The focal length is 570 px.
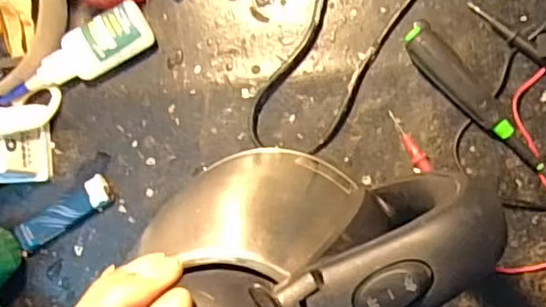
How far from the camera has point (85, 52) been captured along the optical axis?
16.82 inches

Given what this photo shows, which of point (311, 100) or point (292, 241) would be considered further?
point (311, 100)

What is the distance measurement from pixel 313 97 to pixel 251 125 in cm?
5.1

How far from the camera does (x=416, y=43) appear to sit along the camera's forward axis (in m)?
0.387

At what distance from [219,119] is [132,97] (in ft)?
0.234

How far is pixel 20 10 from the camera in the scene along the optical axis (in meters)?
0.431

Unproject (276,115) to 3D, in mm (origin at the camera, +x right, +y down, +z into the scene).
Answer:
(3, -29, 431)

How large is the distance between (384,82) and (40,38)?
25.8 cm

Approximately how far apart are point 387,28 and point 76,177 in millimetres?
267

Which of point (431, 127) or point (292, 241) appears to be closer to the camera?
point (292, 241)

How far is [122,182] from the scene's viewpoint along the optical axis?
17.60 inches

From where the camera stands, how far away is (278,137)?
0.431 meters

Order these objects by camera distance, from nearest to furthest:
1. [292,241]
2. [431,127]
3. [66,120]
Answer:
[292,241], [431,127], [66,120]

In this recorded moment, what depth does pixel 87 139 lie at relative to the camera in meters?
0.449

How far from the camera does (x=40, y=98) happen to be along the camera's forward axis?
1.490ft

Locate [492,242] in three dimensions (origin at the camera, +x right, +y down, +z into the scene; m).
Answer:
(0.086, 0.035, 0.220)

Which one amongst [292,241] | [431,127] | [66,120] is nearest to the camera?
[292,241]

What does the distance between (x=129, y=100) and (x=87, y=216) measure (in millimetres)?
95

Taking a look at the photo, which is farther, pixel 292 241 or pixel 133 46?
pixel 133 46

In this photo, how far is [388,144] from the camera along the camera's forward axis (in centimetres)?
41.7

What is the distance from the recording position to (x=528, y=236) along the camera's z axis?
40.4 cm

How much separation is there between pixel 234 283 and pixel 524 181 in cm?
26.9

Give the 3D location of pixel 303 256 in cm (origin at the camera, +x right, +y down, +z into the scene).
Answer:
(1.3, 4.4, 24.1)
